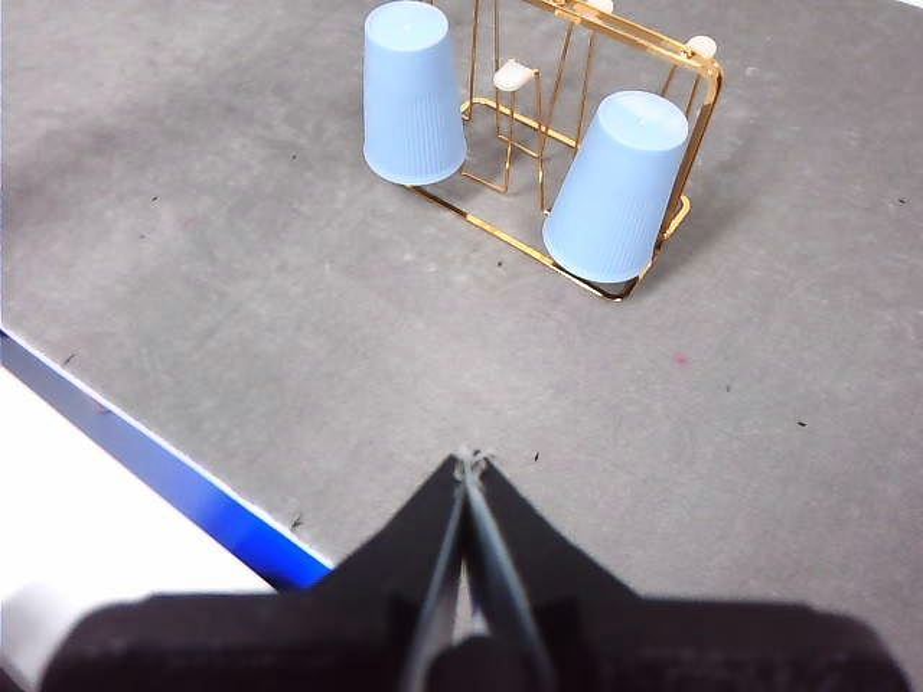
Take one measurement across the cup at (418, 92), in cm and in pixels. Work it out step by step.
Real size: about 6.6 cm
Edge pixels: (364, 92), (457, 92)
Apparent size = 457 - 364 = 93 px
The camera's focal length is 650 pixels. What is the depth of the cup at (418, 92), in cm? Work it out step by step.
Depth = focal length * real size / apparent size = 650 * 6.6 / 93 = 46.1 cm
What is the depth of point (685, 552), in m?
0.409
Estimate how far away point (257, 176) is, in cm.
56.2
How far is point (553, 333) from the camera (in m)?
0.487
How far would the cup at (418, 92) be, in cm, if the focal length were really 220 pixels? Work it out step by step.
Depth = focal length * real size / apparent size = 220 * 6.6 / 93 = 15.6 cm
